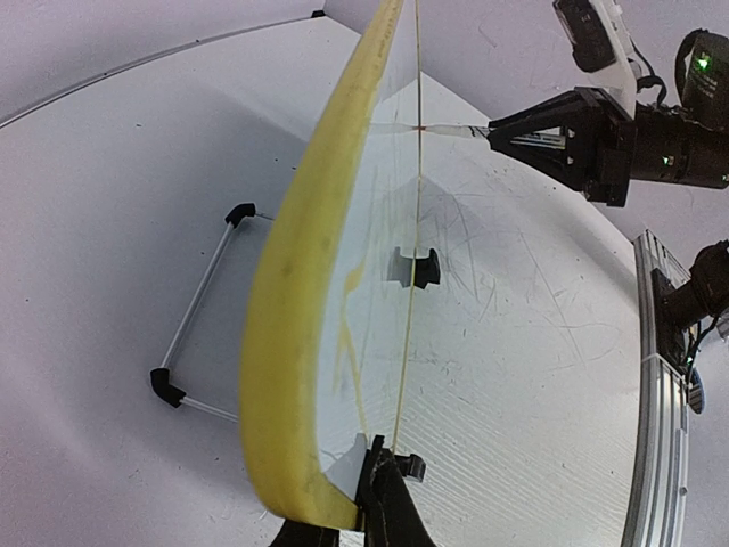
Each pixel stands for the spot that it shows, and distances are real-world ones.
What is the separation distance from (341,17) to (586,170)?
603 mm

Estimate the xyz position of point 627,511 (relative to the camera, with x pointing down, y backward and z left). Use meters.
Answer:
(0.242, -0.265, -0.270)

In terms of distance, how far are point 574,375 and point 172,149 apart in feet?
1.435

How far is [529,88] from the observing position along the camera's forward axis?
22.22 inches

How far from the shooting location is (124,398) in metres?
0.192

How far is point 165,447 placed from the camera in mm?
186

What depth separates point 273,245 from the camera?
5.7 centimetres

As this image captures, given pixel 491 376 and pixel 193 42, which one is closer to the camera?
pixel 491 376

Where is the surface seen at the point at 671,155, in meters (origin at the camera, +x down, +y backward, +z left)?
(-0.083, -0.215, -0.237)

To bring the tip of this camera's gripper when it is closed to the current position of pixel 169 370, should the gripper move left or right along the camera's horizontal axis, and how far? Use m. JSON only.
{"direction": "left", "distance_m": 0.112}

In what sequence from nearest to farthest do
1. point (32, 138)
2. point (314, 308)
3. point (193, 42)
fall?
point (314, 308), point (32, 138), point (193, 42)

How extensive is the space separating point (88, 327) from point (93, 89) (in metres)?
0.272

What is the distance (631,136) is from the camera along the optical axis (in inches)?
8.45

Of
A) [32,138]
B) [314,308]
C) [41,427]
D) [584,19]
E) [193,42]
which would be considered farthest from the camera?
[193,42]

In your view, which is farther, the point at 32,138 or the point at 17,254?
the point at 32,138

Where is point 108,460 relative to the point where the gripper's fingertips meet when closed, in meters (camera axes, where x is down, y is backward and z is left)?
(0.057, -0.074, 0.138)

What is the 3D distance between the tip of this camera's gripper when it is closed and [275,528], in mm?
139

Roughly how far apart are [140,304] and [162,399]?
0.214 ft

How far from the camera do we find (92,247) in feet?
0.763

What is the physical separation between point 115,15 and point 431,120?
0.429 meters

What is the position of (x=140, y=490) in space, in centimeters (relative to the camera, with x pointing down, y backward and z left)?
(12.3, -16.7, 11.8)

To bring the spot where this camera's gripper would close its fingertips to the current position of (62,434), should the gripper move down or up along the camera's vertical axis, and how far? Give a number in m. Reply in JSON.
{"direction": "down", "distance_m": 0.044}

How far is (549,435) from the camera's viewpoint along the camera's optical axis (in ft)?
0.933

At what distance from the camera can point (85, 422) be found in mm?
174

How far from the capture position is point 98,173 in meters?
0.266

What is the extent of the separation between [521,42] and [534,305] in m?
0.445
